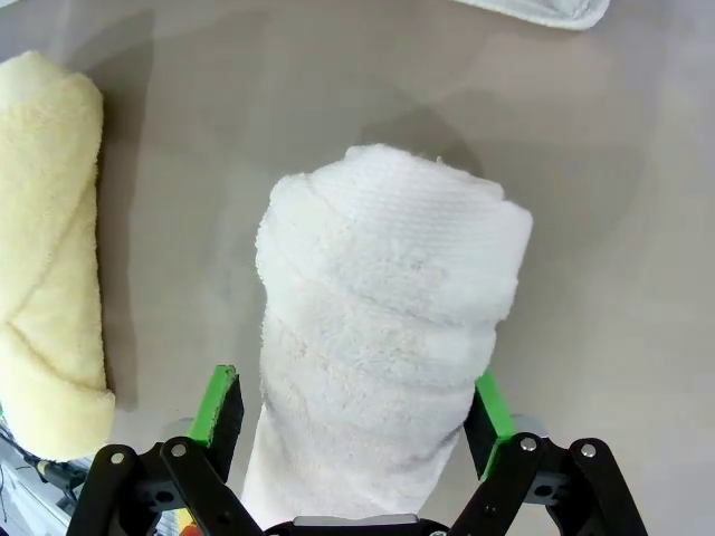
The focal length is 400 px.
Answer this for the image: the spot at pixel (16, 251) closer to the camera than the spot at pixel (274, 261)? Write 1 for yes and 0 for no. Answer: 0
